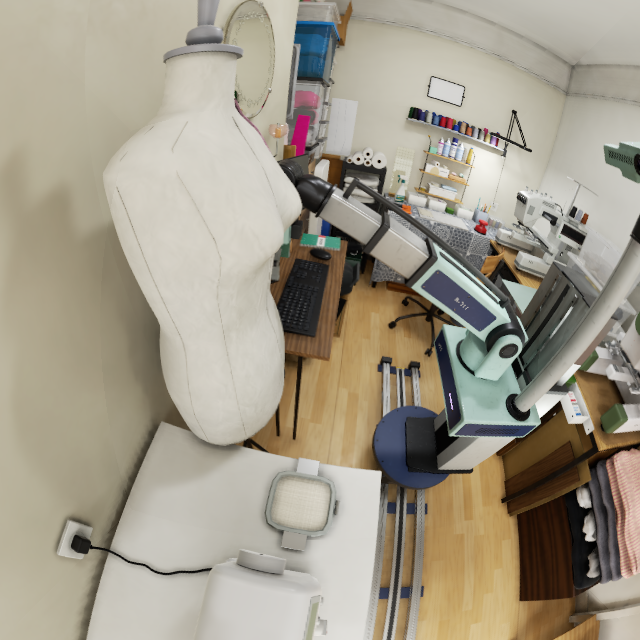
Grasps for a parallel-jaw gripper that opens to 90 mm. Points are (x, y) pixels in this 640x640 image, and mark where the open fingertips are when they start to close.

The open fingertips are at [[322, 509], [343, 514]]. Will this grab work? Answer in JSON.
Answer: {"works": true}

